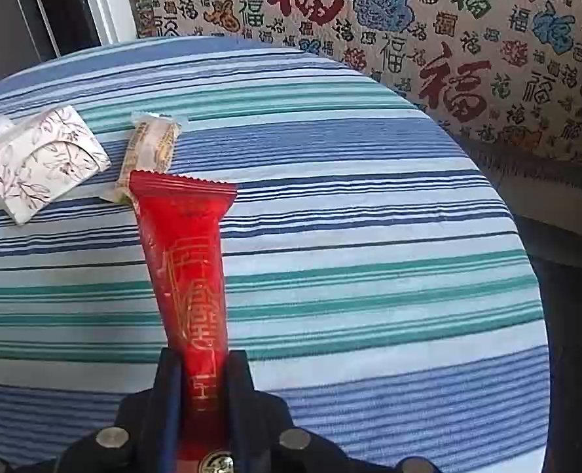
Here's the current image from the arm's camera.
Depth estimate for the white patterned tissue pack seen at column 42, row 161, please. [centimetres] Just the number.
23.3

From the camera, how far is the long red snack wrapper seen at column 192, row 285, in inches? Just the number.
4.7

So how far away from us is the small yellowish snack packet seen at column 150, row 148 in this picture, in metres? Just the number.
0.246

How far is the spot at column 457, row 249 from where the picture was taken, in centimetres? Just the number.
23.0

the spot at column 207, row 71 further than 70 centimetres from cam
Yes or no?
no

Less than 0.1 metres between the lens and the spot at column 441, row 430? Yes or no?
no

